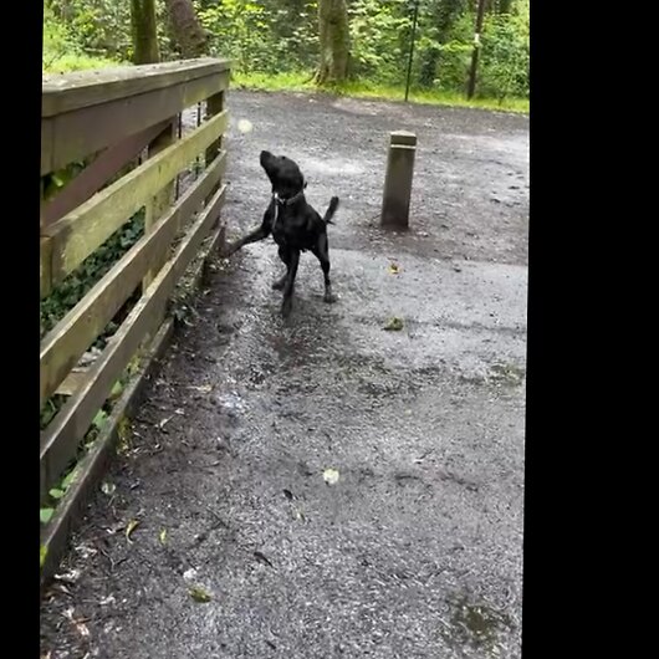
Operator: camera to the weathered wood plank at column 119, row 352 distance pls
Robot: Somewhere near 155.4 in.
